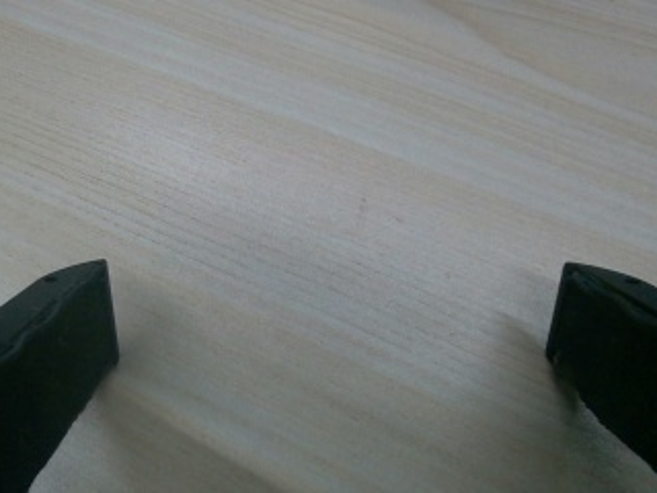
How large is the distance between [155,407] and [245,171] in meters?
0.064

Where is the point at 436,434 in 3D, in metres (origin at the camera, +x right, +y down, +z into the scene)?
(0.022, 0.039, 0.095)

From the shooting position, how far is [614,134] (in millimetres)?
136

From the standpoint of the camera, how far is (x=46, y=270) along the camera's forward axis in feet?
0.343

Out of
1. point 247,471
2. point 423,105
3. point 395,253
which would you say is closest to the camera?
point 247,471

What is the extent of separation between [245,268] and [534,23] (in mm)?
130

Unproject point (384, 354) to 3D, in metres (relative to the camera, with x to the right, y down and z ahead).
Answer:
(0.012, 0.024, 0.102)

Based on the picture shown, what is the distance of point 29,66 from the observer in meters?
0.134

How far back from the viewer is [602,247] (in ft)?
0.389

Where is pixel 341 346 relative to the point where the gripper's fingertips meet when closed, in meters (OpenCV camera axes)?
(0.004, 0.016, -0.011)

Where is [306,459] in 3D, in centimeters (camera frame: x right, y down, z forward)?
(-0.5, 4.4, 9.1)

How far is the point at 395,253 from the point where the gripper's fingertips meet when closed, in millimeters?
18

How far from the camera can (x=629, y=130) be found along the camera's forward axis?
0.449 ft

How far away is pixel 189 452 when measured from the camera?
90 mm

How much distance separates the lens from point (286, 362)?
99 millimetres

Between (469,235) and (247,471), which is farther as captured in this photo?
(469,235)

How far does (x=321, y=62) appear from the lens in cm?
14.2

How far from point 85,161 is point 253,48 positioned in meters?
0.064

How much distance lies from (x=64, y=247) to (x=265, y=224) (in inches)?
2.02

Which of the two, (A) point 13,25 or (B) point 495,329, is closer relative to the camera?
(B) point 495,329

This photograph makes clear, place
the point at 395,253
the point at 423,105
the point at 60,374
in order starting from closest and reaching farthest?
the point at 60,374 → the point at 395,253 → the point at 423,105

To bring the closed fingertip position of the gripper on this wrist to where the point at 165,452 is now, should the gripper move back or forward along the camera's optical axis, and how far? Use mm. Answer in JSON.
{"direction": "back", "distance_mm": 23}

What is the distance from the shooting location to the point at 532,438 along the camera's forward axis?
97 mm

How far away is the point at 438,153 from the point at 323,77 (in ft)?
0.141

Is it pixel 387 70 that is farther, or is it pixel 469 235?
pixel 387 70

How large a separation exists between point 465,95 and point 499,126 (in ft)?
0.048

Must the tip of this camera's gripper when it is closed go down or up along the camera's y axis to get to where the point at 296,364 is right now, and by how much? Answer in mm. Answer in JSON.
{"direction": "down", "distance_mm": 20}
